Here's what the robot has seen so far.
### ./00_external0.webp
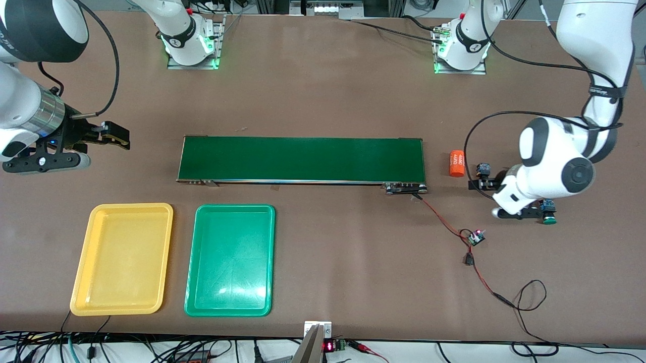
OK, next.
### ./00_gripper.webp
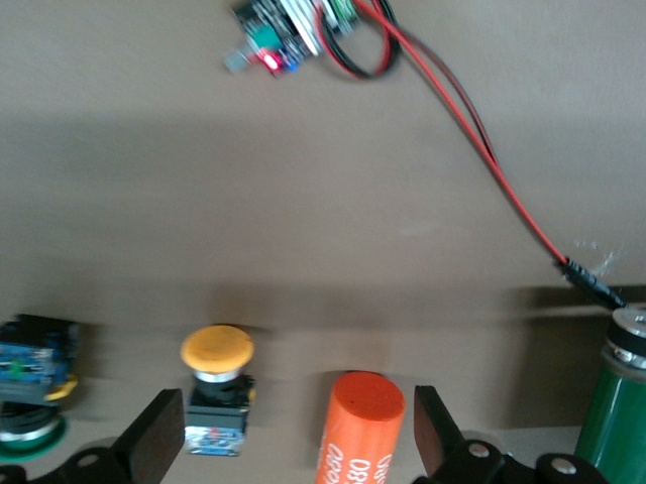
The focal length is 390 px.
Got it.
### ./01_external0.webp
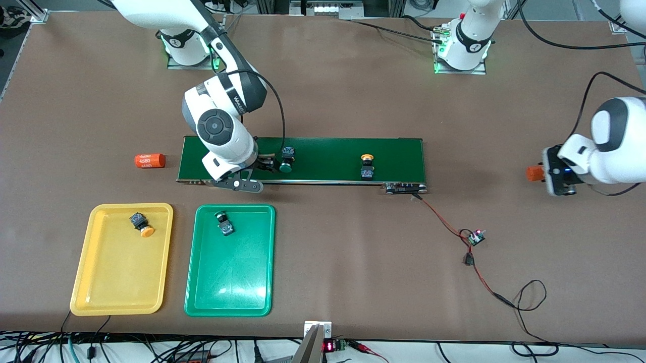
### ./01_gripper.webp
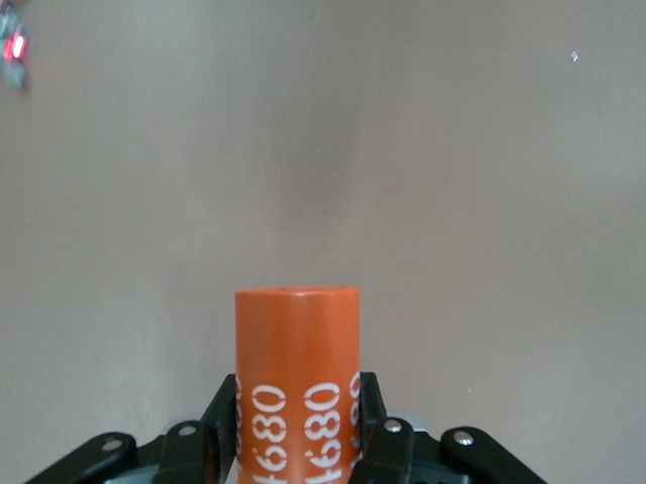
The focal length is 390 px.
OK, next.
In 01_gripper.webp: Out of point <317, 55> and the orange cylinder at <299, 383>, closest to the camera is the orange cylinder at <299, 383>.
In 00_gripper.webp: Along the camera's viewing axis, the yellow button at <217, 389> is 0.225 m out.
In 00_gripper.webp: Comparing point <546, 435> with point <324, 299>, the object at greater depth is point <546, 435>.
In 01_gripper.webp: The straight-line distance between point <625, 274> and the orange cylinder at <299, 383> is 0.404 m.
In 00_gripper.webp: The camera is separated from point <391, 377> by 0.266 m.
